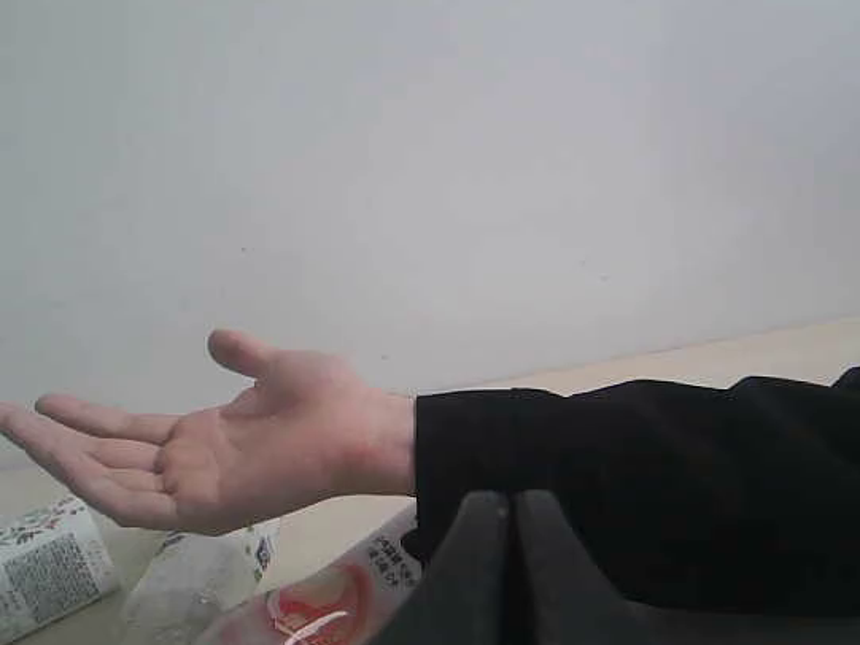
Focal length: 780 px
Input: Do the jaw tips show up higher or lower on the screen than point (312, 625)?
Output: Higher
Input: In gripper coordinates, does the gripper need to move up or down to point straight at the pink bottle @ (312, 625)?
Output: down
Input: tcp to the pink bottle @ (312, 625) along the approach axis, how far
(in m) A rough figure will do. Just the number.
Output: 0.18
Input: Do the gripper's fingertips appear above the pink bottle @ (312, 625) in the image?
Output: Yes
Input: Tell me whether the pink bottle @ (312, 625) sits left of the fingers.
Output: Yes
